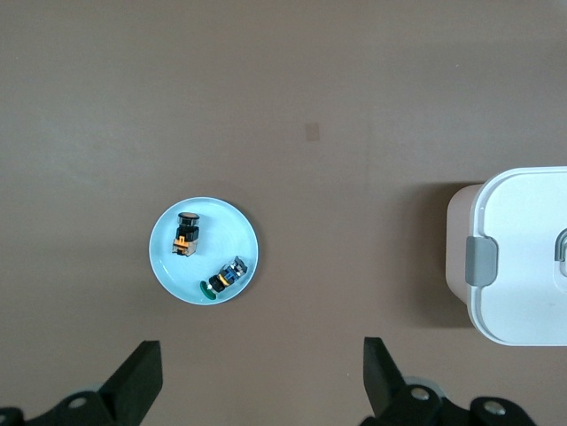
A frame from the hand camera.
To get the orange switch at (184, 236) farther from the gripper, should someone slide it right or left in the camera image? Answer: left
If a curtain were drawn across the photo starting from the left edge, would the orange switch at (184, 236) be hidden before the centre is? Answer: yes
